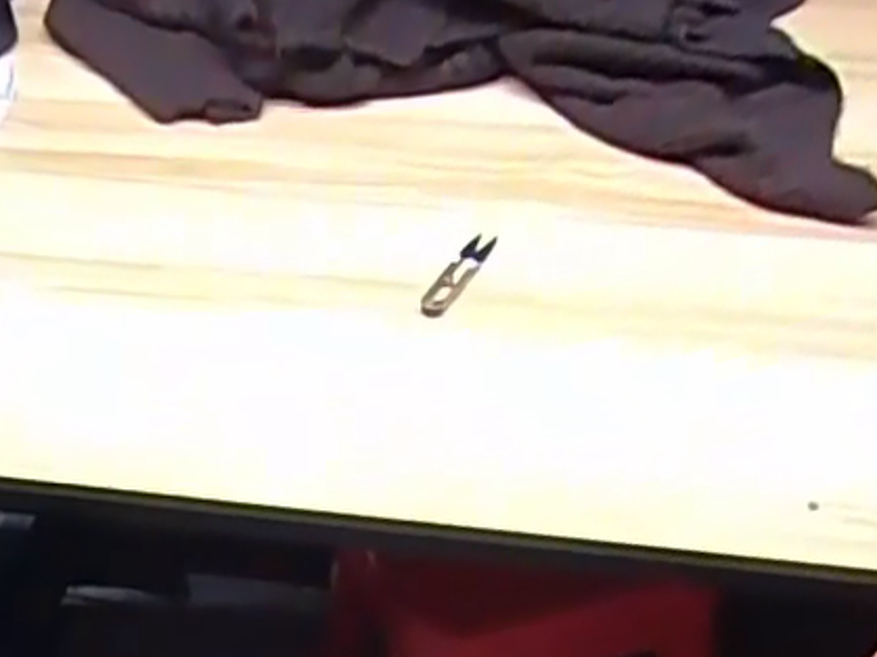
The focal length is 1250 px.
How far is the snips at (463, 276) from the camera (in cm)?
96.0
